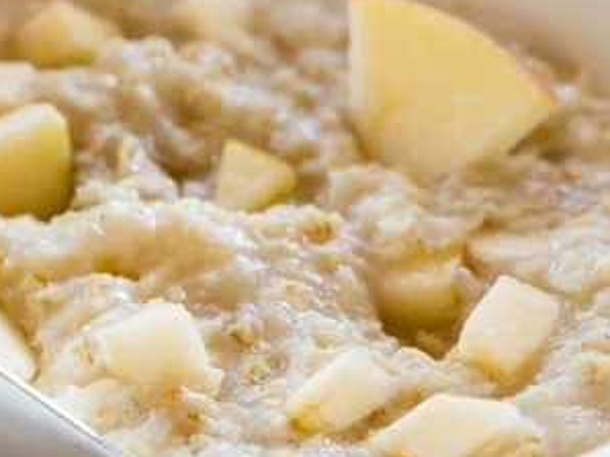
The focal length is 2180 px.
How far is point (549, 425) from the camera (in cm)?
22.6
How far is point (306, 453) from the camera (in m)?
0.223
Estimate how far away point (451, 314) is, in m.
0.252
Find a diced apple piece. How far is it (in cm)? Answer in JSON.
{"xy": [437, 89], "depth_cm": 27.7}
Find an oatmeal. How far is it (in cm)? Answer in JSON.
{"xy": [240, 257], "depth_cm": 24.9}
